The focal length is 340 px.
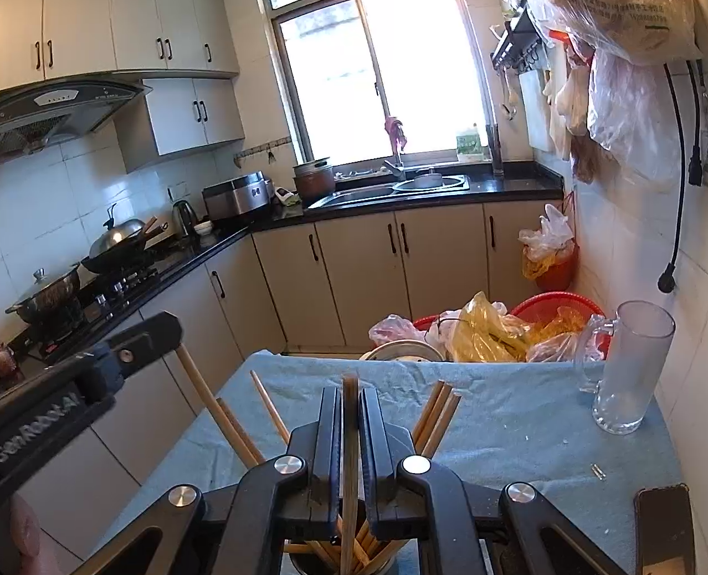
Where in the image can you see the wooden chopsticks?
[351, 550]

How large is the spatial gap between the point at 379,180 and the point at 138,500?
5.957ft

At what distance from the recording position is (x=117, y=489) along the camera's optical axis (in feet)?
2.551

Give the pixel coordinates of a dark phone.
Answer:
(665, 547)

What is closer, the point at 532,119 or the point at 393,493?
the point at 393,493

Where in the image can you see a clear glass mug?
(628, 370)

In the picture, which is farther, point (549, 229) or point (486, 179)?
point (486, 179)

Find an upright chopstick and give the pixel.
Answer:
[349,481]

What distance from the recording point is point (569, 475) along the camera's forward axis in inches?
11.08

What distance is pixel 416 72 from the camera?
5.310ft

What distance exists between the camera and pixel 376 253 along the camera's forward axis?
1488 millimetres

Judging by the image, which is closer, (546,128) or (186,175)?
(546,128)

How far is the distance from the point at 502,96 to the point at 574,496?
1.794 metres

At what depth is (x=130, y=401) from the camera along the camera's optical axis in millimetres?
915

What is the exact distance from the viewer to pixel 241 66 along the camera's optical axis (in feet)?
5.721

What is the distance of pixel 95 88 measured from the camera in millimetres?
811

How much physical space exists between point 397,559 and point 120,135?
1968 millimetres

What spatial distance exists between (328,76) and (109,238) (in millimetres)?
1524

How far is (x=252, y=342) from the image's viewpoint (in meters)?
1.608

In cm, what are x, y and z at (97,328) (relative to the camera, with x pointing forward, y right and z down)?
(83.7, -80.3, 11.4)

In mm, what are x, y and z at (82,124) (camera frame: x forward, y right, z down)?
(1023, -1198, -758)
